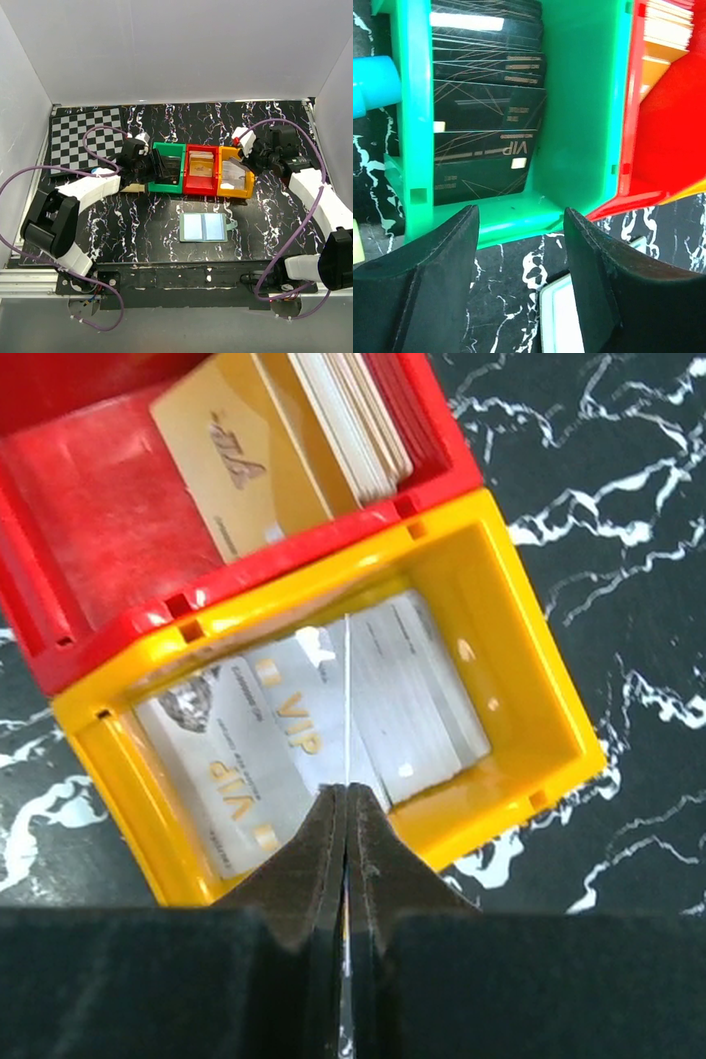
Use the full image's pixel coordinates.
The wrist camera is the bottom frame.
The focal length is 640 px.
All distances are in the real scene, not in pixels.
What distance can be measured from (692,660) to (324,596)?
240 millimetres

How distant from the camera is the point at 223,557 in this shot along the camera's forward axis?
0.288 meters

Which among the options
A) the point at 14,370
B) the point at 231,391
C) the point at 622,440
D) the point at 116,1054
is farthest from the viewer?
the point at 622,440

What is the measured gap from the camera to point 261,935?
0.122 feet

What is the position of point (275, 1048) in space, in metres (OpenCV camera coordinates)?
(-0.006, 0.025, 0.046)

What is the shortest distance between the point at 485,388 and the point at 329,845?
0.303 meters

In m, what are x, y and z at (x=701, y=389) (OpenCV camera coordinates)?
(0.202, -0.183, 0.369)

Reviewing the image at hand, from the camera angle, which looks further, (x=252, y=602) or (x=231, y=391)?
(x=231, y=391)

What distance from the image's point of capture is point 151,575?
0.280 meters

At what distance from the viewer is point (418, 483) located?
0.850 ft

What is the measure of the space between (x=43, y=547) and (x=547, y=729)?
0.214 meters

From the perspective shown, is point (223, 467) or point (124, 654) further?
point (223, 467)

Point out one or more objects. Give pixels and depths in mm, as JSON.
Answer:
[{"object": "orange bin", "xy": [532, 646], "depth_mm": 244}]

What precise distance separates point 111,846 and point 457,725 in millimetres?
163

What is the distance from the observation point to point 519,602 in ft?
0.795

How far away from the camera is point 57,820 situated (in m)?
0.268

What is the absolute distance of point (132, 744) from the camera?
234mm

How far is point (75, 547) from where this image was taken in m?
0.273
